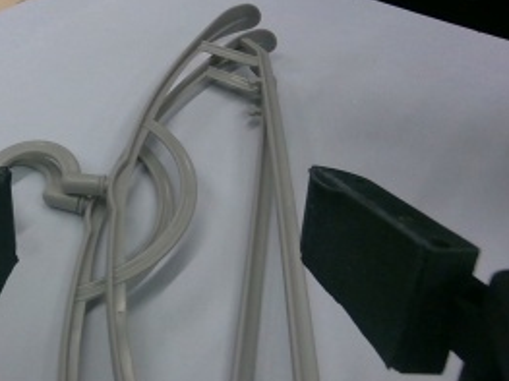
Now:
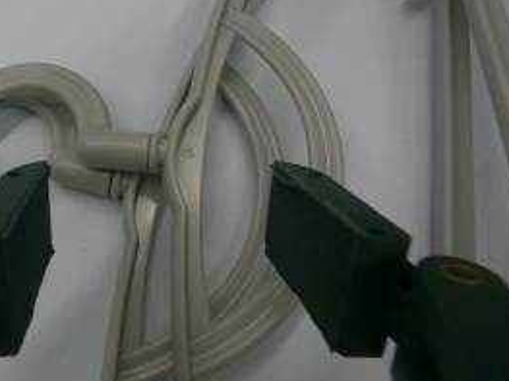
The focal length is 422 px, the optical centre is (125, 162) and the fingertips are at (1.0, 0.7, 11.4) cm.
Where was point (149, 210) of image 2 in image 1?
[99, 219]
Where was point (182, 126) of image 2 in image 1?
[118, 172]
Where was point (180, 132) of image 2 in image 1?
[117, 175]
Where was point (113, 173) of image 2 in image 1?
[79, 198]
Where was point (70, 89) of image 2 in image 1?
[59, 154]
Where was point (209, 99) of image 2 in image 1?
[133, 161]
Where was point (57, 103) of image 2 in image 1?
[50, 163]
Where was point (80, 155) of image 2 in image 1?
[62, 188]
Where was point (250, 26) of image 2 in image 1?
[158, 128]
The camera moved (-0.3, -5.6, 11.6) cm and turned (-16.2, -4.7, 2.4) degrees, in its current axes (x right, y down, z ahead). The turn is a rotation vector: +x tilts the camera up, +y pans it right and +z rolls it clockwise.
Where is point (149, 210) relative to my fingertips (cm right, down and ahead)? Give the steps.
Same point in image 1: (99, 219)
Lens distortion: small
Without the rotation = (99, 219) rotated by (16.2, 4.7, -2.4) degrees = (134, 99)
Shift in y = 99 - 210 = -111 px
Pixels from centre = 99 - 162 = -63 px
Depth = (focal length * move down - pixels from centre * move ahead) / shift = (422 * (-5.6) - (-63) * 11.6) / (-111) = (-2363.2 - (-730.8)) / (-111) = -1632.4 / (-111) = 14.7 cm
Right of the camera = (x - centre x) * depth / focal length = (149 - 125) * 14.7 / 422 = 0.8 cm
Down from the camera = (y - centre y) * depth / focal length = (210 - 162) * 14.7 / 422 = 1.7 cm
From the fingertips = (right, down, depth) - fingertips = (0.8, 1.7, 14.7) - (1.0, 0.7, 11.4) = (-0.2, 1.0, 3.3) cm
If I closed now, would that point be between the fingertips? no
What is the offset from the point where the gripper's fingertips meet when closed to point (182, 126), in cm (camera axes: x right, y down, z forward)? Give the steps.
Same point in image 1: (118, 172)
Lens distortion: small
Without the rotation = (118, 172) rotated by (16.2, 4.7, -2.4) degrees = (151, 50)
Shift in y = 50 - 126 = -76 px
Pixels from centre = 50 - 162 = -112 px
Depth = (focal length * move down - pixels from centre * move ahead) / shift = (422 * (-5.6) - (-112) * 11.6) / (-76) = (-2363.2 - (-1299.2)) / (-76) = -1064 / (-76) = 14.0 cm
Right of the camera = (x - centre x) * depth / focal length = (182 - 125) * 14.0 / 422 = 1.9 cm
Down from the camera = (y - centre y) * depth / focal length = (126 - 162) * 14.0 / 422 = -1.2 cm
From the fingertips = (right, down, depth) - fingertips = (1.9, -1.2, 14.0) - (1.0, 0.7, 11.4) = (0.9, -1.9, 2.6) cm
If I closed now, would that point be between the fingertips? no
